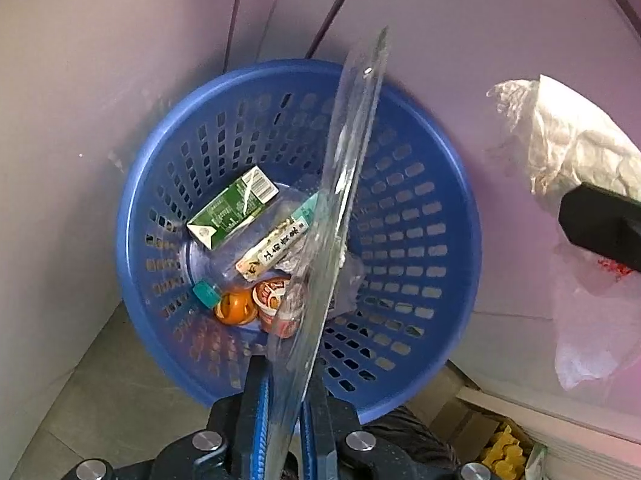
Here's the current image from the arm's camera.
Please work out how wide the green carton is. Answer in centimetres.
Approximately 4.0 cm
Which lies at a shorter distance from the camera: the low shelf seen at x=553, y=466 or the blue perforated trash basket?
The blue perforated trash basket
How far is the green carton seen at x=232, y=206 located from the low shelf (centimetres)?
Approximately 89.5 cm
